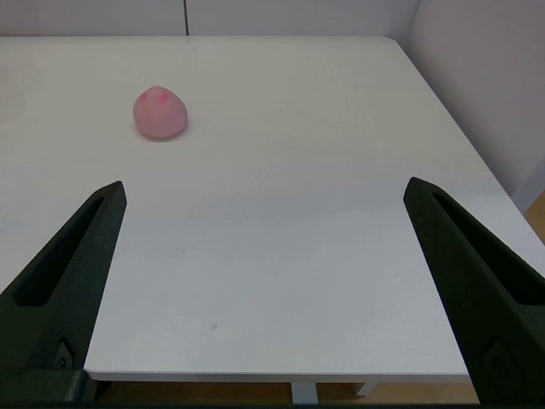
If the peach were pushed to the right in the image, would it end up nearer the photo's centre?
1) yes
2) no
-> 1
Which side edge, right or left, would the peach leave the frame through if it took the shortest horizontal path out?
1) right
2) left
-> 2
